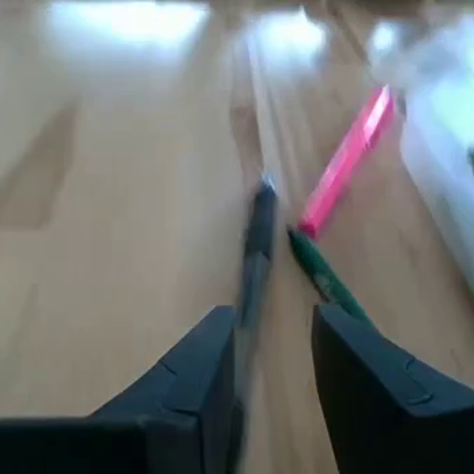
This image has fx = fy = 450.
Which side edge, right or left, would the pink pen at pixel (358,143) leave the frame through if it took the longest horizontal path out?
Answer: left
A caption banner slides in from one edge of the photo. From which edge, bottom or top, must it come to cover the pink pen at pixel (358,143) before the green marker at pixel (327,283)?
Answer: top
